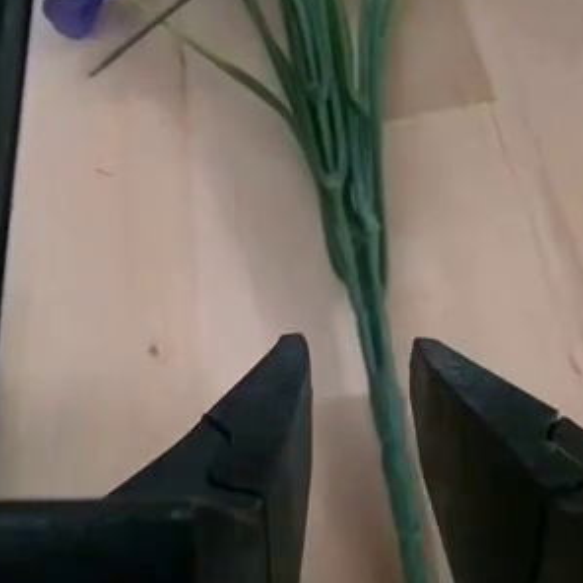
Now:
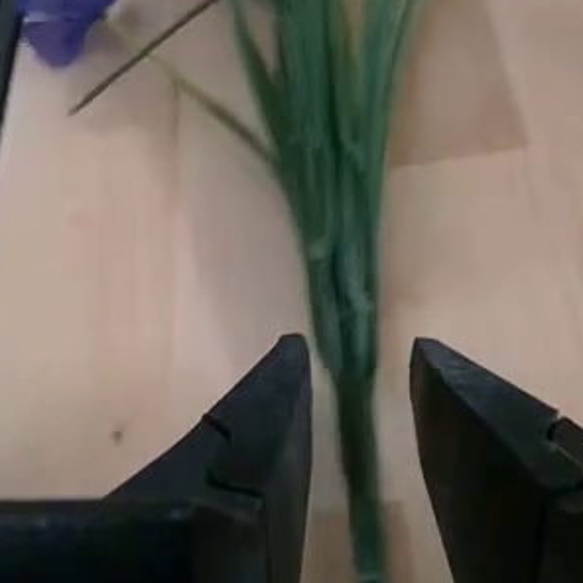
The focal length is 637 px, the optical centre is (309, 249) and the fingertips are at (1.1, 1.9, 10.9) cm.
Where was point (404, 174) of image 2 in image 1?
[394, 126]
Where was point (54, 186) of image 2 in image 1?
[79, 142]
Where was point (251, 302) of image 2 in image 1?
[268, 240]
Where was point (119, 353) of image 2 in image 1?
[150, 288]
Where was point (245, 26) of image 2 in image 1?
out of view
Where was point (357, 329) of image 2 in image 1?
[370, 244]
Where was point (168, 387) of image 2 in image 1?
[195, 325]
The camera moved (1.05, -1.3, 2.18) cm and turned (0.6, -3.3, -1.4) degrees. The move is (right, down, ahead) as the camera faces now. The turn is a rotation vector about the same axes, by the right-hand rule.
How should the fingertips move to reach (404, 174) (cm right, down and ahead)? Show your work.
Match in image 1: (394, 126)
Lens distortion: small
With the camera's turn undone = (394, 126) rotated by (-0.6, 3.3, 1.4) degrees = (434, 134)
Shift in y = 134 − 174 = -40 px
Pixels from centre = 134 − 249 = -115 px
Depth = (focal length × move down − pixels from centre × move ahead) / shift = (637 × (-1.3) − (-115) × 2.18) / (-40) = (-828.1 − (-250.7)) / (-40) = -577.4 / (-40) = 14.4 cm
Right of the camera = (x − centre x) × depth / focal length = (404 − 309) × 14.4 / 637 = 2.1 cm
Down from the camera = (y − centre y) × depth / focal length = (174 − 249) × 14.4 / 637 = -1.7 cm
From the fingertips = (right, down, depth) − fingertips = (2.1, -1.7, 14.4) − (1.1, 1.9, 10.9) = (1.0, -3.6, 3.5) cm
Would closing now pinch that exact spot? no
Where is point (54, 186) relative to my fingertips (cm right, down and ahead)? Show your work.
Match in image 1: (79, 142)
Lens distortion: small
With the camera's turn undone = (79, 142) rotated by (-0.6, 3.3, 1.4) degrees = (123, 146)
Shift in x = 123 − 54 = 69 px
Pixels from centre = 123 − 309 = -186 px
Depth = (focal length × move right − pixels from centre × move ahead) / shift = (637 × 1.05 − (-186) × 2.18) / 69 = (668.85 − (-405.48)) / 69 = 1074.33 / 69 = 15.6 cm
Right of the camera = (x − centre x) × depth / focal length = (54 − 309) × 15.6 / 637 = -6.2 cm
Down from the camera = (y − centre y) × depth / focal length = (186 − 249) × 15.6 / 637 = -1.5 cm
From the fingertips = (right, down, depth) − fingertips = (-6.2, -1.5, 15.6) − (1.1, 1.9, 10.9) = (-7.3, -3.4, 4.7) cm
Would closing now pinch that exact spot? no
